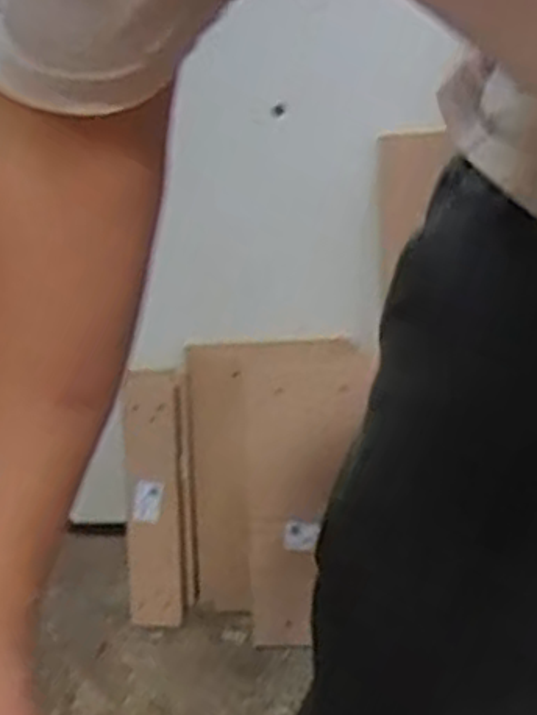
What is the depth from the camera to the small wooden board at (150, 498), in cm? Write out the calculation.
Edge pixels: (150, 369), (158, 628)
Real size across the line of sight ≈ 40.8 cm
Size in pixels = √((158 - 150)² + (628 - 369)²) = 259 px
Focal length ≈ 890 px
Depth = focal length · real size / size in pixels = 890 · 40.8 / 259 = 140.2 cm
